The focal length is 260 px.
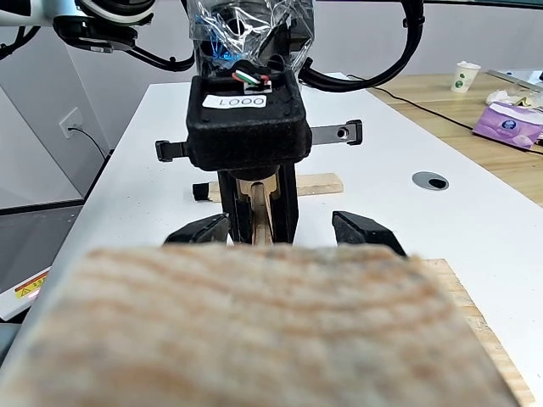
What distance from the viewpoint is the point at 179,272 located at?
7.9 cm

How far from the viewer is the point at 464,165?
1.511 ft

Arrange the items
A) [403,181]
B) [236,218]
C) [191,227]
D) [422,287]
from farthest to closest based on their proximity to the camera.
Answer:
[403,181] → [236,218] → [191,227] → [422,287]

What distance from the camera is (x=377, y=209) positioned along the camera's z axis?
378 millimetres

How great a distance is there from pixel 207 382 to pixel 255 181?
12.0 cm

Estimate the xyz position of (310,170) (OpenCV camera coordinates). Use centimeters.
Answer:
(6.3, -7.7, 46.6)

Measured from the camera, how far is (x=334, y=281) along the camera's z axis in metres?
0.080

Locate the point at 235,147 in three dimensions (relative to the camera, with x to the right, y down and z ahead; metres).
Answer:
(-0.017, -0.027, 0.104)

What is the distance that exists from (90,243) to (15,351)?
143mm

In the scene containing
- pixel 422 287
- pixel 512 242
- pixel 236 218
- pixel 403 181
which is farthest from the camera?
pixel 403 181

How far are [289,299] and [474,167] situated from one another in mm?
523

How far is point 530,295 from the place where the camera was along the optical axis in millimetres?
265

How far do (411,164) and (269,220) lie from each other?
1.289ft

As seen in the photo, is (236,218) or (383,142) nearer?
(236,218)

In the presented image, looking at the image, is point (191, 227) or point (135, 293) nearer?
point (135, 293)

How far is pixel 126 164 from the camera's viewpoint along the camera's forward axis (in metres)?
0.513

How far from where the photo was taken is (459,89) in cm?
81.4

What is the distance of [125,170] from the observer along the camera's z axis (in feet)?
1.627

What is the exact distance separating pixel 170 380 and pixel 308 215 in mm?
323

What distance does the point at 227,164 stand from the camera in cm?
10.8

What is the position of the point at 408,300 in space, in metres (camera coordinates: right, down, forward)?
(0.035, 0.023, 0.068)

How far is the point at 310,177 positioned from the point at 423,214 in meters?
0.175

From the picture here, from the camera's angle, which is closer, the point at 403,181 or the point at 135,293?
the point at 135,293
